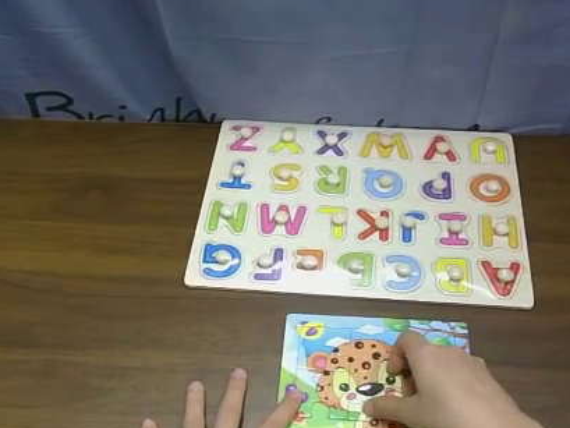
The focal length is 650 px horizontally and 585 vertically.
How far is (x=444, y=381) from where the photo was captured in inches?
16.51

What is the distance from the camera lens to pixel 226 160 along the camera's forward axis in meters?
0.659

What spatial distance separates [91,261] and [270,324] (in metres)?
0.179

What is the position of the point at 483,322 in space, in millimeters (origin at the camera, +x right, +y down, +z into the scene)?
(166, 101, 540)

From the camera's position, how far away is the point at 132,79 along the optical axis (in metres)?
0.664

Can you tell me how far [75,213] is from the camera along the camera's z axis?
62.7 cm

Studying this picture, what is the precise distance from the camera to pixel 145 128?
0.701 m

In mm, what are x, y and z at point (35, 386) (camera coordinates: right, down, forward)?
(-199, 152, 517)

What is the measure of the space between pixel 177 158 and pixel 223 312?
0.662ft

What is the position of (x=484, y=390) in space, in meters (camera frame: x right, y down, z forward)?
(0.128, 0.125, 0.412)

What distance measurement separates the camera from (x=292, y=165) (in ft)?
2.133

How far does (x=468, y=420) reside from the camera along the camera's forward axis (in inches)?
15.60

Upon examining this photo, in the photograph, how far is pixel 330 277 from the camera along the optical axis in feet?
1.857

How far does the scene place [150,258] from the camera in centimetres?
59.2
